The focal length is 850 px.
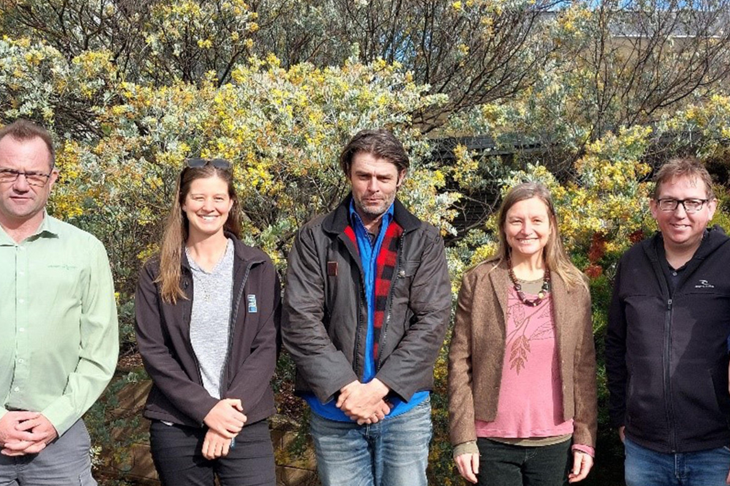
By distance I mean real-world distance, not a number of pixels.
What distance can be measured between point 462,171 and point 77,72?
8.43 ft

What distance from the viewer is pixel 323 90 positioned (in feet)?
15.2

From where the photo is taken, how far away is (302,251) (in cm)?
329

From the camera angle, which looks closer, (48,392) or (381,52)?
(48,392)

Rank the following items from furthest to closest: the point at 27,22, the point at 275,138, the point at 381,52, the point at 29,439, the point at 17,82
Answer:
the point at 381,52
the point at 27,22
the point at 17,82
the point at 275,138
the point at 29,439

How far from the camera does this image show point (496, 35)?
7.69 meters

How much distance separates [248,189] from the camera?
4.38 meters

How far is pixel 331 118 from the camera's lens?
4.61 m

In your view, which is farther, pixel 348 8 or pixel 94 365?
pixel 348 8

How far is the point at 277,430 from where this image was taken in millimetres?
5178

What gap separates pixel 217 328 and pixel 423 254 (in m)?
0.83

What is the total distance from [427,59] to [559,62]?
122cm

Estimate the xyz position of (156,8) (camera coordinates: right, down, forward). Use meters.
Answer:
(-1.52, -1.71, 6.59)

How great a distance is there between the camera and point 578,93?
24.0 ft

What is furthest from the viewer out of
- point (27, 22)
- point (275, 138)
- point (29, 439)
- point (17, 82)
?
point (27, 22)

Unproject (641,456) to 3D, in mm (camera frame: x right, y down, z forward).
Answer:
(1007, 777, 2988)

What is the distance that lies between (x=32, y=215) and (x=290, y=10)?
464cm

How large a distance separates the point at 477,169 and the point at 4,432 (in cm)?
537

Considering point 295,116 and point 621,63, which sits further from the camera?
point 621,63

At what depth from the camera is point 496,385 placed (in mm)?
3185

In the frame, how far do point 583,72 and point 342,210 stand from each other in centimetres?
473

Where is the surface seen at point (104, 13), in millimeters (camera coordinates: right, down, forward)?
(-1959, -1729, 6835)

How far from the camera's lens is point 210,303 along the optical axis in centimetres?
326
